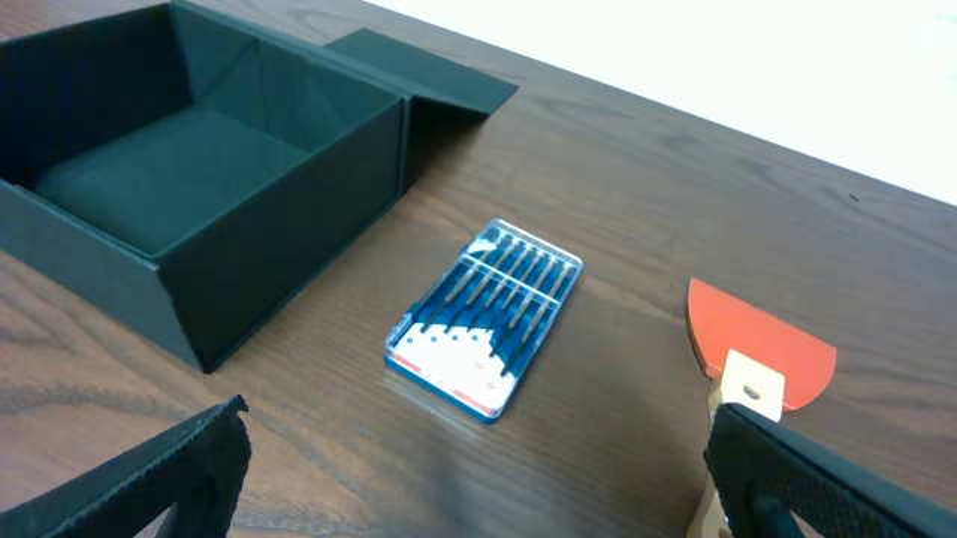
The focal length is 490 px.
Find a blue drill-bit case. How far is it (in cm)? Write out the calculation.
Location: (467, 336)
Edges: (436, 284), (539, 345)
Span in pixels = √((539 - 436)² + (345 - 284)²) = 120 px
Real span ≈ 7.0 cm
Distance from the camera = focal length × real span / span in pixels = 490 × 7.0 / 120 = 28.6 cm
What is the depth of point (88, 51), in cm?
30.0
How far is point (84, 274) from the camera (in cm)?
22.2
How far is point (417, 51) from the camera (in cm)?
53.3
